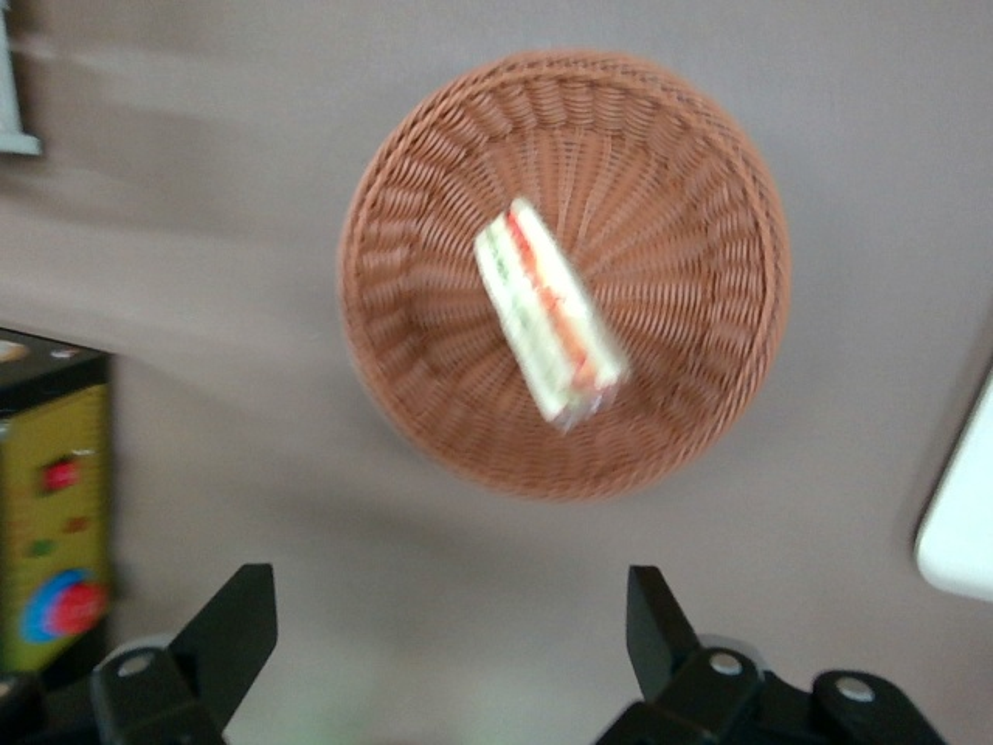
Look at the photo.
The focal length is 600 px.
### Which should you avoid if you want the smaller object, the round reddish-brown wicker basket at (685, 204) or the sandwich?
the round reddish-brown wicker basket

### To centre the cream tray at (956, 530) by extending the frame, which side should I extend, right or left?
right

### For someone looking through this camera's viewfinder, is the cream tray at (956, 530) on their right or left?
right

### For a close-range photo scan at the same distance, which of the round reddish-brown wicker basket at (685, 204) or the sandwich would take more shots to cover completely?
the round reddish-brown wicker basket

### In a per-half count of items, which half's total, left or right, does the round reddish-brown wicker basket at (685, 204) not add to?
left

